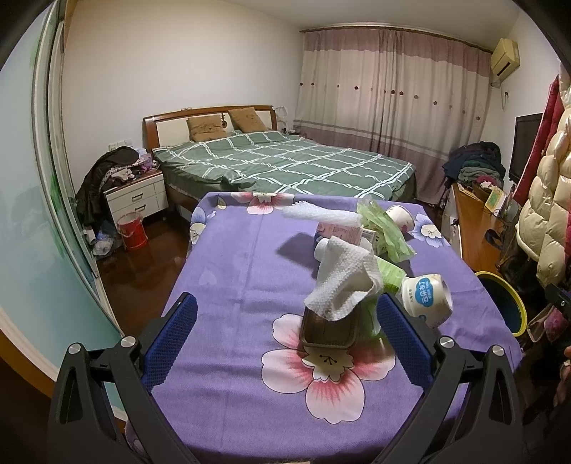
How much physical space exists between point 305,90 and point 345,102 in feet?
2.427

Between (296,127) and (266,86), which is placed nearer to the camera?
(266,86)

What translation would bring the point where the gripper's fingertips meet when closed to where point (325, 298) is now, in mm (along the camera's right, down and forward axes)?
(48, 37, 107)

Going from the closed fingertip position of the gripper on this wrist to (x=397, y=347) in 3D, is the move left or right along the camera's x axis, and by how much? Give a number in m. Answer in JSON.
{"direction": "right", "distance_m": 0.053}

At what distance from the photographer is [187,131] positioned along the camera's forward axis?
2.020 m

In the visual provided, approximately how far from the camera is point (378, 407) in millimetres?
171

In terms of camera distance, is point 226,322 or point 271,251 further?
point 271,251

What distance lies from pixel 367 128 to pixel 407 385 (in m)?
3.261

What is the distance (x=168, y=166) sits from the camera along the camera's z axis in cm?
166.2

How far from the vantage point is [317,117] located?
3.122m

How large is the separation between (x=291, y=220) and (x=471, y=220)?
1246mm

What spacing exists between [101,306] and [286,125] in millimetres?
3471

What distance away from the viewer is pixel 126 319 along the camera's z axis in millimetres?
1003

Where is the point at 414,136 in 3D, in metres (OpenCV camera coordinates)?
(1.767, -1.335, 2.354)

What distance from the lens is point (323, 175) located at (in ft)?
4.514

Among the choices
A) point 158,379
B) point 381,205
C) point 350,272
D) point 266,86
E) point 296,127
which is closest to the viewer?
point 158,379

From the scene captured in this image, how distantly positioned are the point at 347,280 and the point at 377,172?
4.975ft

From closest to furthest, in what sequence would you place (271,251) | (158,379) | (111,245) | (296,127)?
(158,379)
(271,251)
(111,245)
(296,127)

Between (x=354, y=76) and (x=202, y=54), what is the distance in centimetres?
211.9

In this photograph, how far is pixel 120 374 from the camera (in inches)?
1.78

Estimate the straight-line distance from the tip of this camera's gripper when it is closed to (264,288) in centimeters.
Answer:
20.8

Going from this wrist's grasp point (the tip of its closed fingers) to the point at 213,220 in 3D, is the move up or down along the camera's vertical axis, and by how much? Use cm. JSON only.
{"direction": "up", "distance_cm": 7.0}

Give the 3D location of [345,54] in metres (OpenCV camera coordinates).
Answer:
(0.932, -2.726, 2.365)

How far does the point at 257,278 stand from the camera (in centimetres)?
34.9

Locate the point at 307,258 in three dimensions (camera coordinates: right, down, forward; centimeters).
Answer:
(4.3, 4.3, 39.5)

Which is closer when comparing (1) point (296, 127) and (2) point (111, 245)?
(2) point (111, 245)

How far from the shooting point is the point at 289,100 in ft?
10.098
